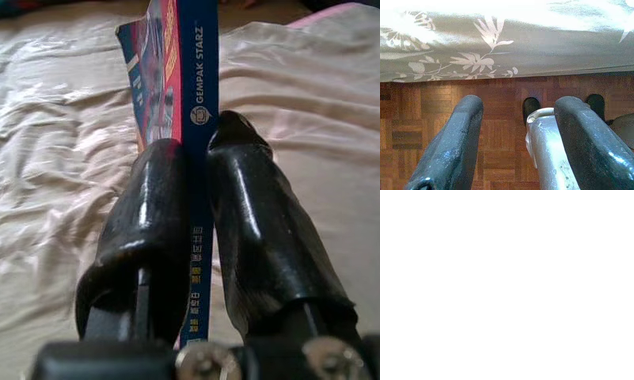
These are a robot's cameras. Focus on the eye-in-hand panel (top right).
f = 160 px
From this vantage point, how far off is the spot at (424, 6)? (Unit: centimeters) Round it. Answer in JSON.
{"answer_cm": 22}
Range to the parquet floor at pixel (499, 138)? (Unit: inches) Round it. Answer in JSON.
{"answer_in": 26}
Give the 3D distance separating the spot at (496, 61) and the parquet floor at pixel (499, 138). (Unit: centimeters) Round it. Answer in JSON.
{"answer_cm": 45}
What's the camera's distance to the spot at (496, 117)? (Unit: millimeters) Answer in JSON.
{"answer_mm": 665}
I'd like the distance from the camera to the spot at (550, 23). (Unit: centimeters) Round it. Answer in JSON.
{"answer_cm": 22}
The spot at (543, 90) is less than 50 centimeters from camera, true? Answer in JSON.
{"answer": false}
